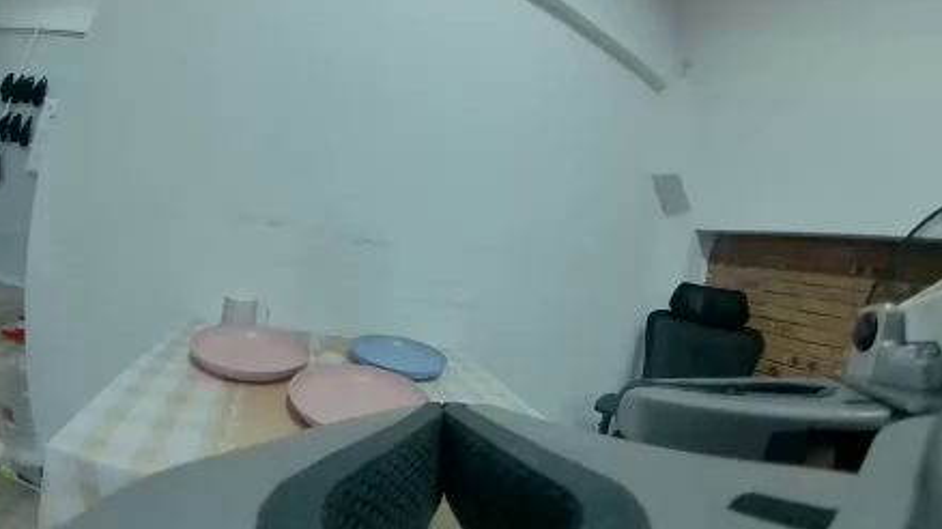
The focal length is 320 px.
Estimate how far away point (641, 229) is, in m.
1.392
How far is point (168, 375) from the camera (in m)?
0.444
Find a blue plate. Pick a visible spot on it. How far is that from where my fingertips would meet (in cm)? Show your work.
Where the fingertips would meet: pixel (458, 398), depth ≈ 11.0 cm
Blue plate: pixel (411, 358), depth ≈ 84.6 cm
Forward = object depth − fingertip depth = 84.6 − 11.0 = 73.6 cm
Right of the fingertips ≈ -7.3 cm
Down from the fingertips ≈ 23.9 cm
Total distance = √(forward² + right² + down²) = √(73.6² + (-7.3)² + 23.9²) = 77.7 cm
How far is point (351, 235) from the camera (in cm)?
90.5
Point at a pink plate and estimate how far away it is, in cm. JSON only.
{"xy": [252, 355], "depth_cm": 62.3}
